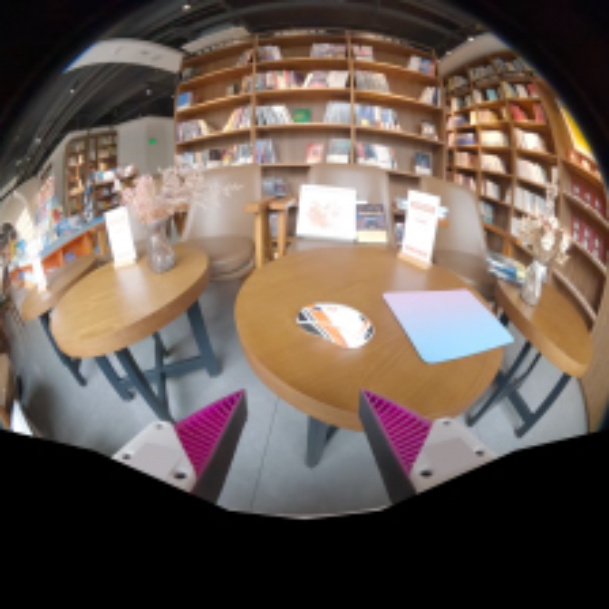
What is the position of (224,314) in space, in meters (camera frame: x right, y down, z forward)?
(-0.458, 0.059, 1.302)

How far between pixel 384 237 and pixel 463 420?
915mm

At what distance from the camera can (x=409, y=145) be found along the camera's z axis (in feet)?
5.669

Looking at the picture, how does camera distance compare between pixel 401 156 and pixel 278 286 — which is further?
pixel 401 156

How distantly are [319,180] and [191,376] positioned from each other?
1.141 meters

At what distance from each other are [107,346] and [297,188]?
215.2 centimetres

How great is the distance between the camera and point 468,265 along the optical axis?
93.7 cm

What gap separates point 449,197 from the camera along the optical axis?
3.504 feet

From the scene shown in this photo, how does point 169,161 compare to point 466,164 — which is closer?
point 466,164

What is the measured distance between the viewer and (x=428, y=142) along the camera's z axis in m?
1.597

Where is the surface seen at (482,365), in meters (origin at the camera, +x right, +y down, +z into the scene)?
(0.298, 0.104, 0.304)

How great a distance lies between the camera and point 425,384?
0.289 metres

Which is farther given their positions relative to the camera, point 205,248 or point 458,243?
point 458,243

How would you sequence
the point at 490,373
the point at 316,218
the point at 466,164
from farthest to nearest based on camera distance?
the point at 466,164, the point at 316,218, the point at 490,373

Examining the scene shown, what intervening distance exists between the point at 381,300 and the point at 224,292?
123.9cm

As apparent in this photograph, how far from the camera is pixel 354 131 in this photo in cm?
166.4

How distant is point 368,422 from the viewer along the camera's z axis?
12.9 cm

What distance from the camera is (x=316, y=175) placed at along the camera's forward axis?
3.745ft

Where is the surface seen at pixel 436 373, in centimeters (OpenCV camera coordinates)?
(19.5, 10.4, 30.4)

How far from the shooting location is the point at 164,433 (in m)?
0.084

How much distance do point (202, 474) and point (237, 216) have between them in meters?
1.296

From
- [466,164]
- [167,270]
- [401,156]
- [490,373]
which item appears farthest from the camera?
[466,164]

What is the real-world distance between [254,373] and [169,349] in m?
0.477
